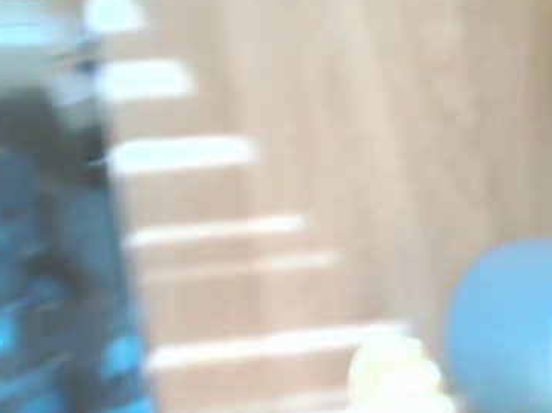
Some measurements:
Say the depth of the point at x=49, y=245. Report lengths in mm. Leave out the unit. 423
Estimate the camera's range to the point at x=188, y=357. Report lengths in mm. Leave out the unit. 353
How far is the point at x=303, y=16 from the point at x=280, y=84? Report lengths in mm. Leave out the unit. 30
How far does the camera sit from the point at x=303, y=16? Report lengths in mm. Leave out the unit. 374
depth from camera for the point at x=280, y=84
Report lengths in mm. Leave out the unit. 369
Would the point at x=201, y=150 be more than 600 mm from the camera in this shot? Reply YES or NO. NO
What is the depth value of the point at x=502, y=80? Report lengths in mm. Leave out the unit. 390
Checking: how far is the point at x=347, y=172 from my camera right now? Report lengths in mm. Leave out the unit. 371
